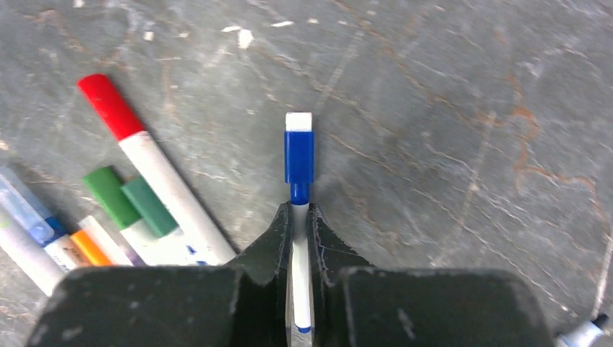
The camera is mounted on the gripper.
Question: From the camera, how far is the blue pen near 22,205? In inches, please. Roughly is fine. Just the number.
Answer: 6

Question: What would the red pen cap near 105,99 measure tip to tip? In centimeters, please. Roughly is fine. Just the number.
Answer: 3

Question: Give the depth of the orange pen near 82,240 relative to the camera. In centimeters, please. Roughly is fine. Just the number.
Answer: 15

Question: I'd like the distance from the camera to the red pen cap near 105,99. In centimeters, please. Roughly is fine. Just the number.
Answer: 14

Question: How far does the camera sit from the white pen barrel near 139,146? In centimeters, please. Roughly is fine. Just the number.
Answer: 14

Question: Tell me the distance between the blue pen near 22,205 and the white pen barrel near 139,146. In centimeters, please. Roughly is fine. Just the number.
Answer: 7

